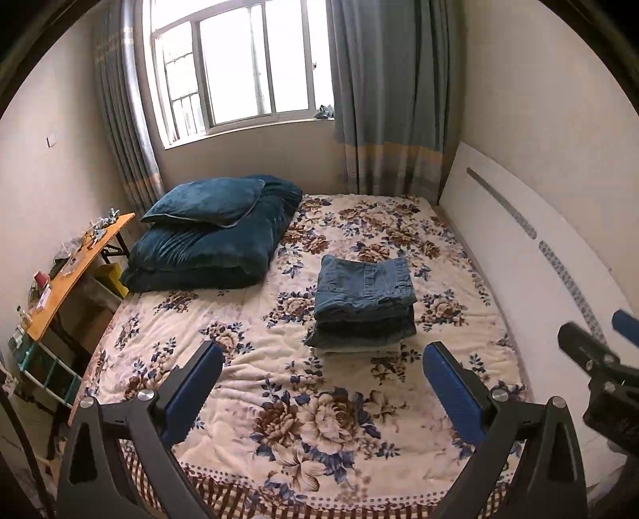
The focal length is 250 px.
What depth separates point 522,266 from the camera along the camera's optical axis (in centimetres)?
61.0

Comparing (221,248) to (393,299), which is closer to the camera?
(393,299)

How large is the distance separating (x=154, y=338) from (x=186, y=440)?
0.380 m

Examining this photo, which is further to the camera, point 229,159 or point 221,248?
point 229,159

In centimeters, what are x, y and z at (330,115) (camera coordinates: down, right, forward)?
(-87.9, 4.7, 118.6)

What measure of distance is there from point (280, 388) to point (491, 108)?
139.2 centimetres

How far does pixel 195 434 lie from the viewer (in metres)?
0.434

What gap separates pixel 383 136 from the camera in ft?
3.760

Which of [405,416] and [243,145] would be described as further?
[243,145]

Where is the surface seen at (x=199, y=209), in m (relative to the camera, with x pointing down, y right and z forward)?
(-0.232, -0.479, 0.838)

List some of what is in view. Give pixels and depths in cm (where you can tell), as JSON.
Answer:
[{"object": "orange side table", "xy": [72, 276]}, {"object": "floral bed", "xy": [248, 359], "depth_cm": 61.2}, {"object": "white headboard", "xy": [539, 256]}]

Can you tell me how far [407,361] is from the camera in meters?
0.587

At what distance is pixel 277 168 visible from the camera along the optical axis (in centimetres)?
139.2

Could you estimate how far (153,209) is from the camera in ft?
2.875

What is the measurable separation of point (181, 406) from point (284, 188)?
114.8 cm

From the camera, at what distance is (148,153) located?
3.836 feet

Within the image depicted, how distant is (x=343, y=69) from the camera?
2.948ft

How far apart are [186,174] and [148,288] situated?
37.87 inches
